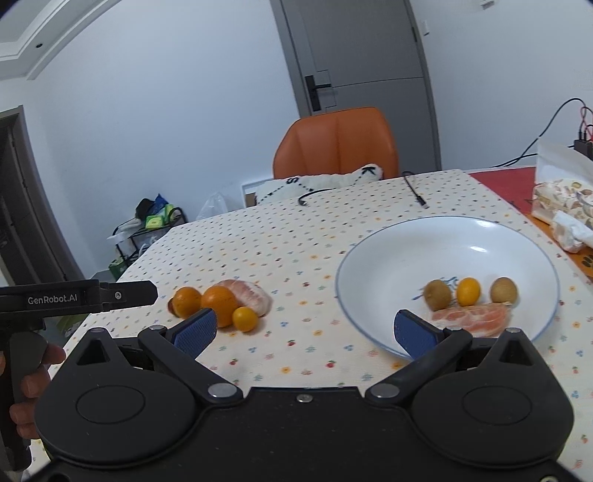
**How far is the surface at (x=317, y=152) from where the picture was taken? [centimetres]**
100.0 centimetres

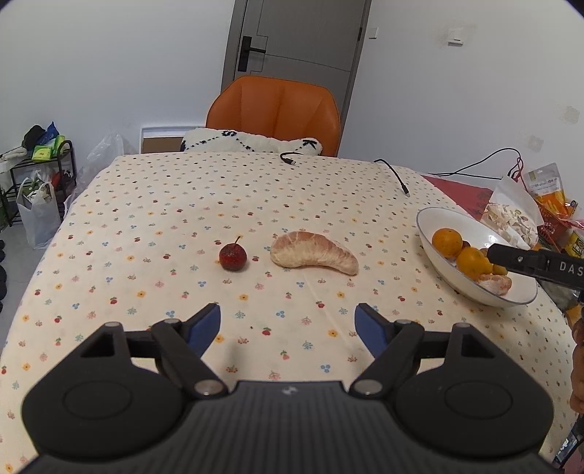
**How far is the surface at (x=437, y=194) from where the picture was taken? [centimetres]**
54.7 centimetres

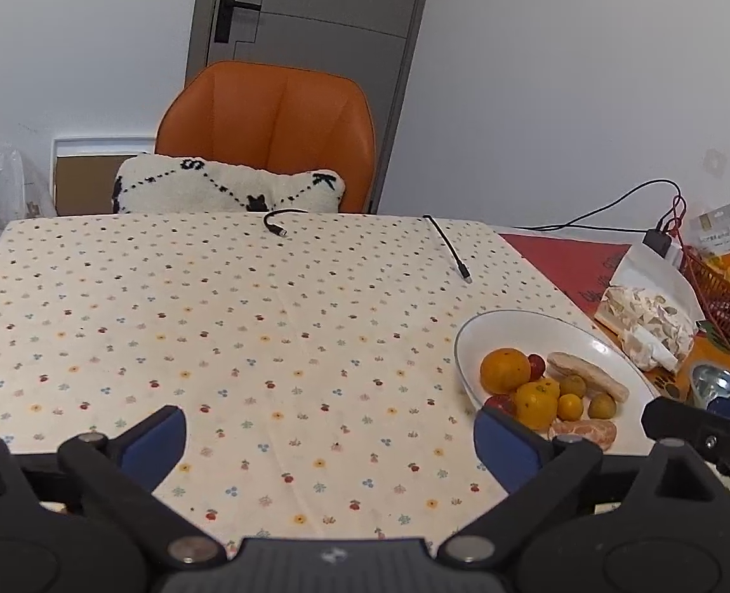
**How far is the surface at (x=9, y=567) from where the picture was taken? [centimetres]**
4.3 centimetres

